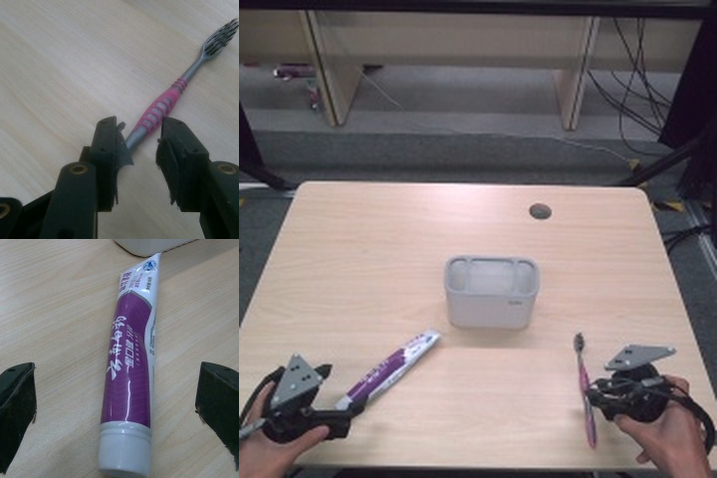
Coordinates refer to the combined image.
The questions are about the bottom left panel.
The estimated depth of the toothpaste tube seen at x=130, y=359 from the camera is 138 millimetres.
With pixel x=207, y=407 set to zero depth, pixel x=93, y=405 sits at 52 millimetres.
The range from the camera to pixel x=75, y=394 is 148 millimetres.
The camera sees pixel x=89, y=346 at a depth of 174 millimetres.
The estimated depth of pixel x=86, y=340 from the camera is 177 millimetres.
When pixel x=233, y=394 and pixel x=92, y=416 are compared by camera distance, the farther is pixel x=92, y=416.
